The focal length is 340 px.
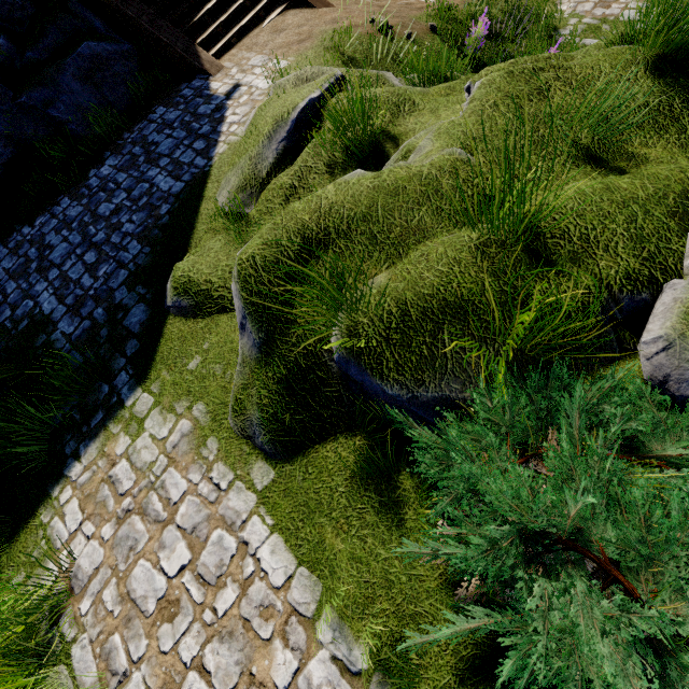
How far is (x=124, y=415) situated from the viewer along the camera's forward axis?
13.4ft

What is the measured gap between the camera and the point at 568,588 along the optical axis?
164cm

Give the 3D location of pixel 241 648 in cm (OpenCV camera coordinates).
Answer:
(-77, 227, 258)

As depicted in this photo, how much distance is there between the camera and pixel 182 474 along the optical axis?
11.3 ft

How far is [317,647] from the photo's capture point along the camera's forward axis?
2424mm

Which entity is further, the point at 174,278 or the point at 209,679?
the point at 174,278

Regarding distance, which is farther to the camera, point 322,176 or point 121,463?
point 322,176

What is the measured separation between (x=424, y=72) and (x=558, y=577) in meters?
6.49

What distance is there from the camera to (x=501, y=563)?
173 centimetres

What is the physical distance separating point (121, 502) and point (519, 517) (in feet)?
12.2

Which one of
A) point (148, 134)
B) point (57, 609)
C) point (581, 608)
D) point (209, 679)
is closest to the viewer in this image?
point (581, 608)

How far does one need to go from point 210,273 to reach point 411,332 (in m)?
2.99

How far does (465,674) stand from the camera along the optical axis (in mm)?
2109

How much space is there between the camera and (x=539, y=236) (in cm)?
281

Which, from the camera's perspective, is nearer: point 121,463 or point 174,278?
point 121,463

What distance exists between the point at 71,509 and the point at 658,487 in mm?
5160

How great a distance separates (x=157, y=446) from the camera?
3713mm

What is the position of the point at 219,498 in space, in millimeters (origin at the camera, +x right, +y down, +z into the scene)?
(-1162, 1431, 3191)

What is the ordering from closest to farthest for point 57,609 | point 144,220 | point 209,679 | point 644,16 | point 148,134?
point 209,679 → point 57,609 → point 644,16 → point 144,220 → point 148,134

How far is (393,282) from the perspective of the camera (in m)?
2.82

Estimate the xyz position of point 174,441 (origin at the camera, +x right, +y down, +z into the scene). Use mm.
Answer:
(-1802, 1036, 3662)

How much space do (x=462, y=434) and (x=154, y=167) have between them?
7157 millimetres

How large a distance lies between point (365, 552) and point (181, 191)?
6056mm
